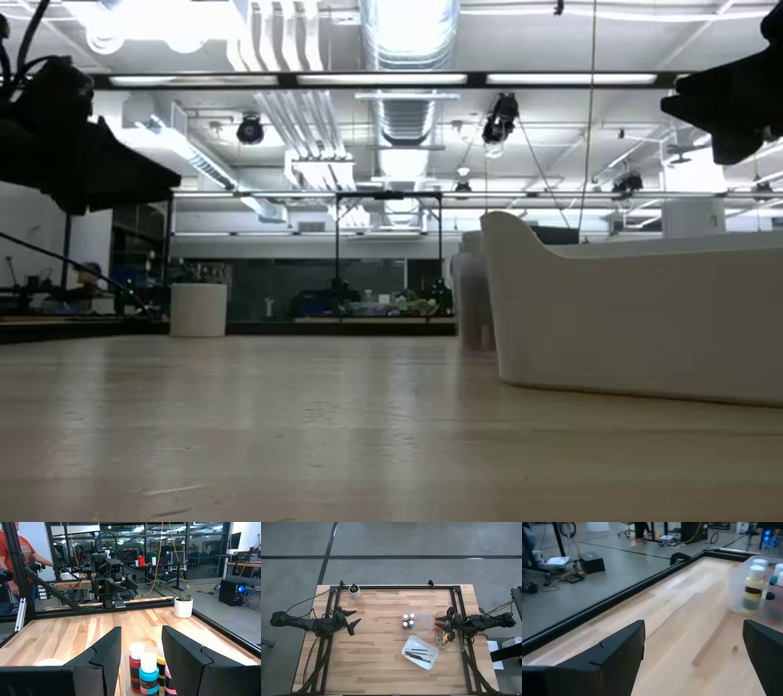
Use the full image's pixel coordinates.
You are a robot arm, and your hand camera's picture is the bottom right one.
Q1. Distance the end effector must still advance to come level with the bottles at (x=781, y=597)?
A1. Measured along the approach axis, the fingertips are short of the bottles at (x=781, y=597) by 21.5 centimetres.

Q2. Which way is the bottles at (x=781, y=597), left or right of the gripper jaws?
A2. To line up with the bottles at (x=781, y=597), the gripper must shift right.

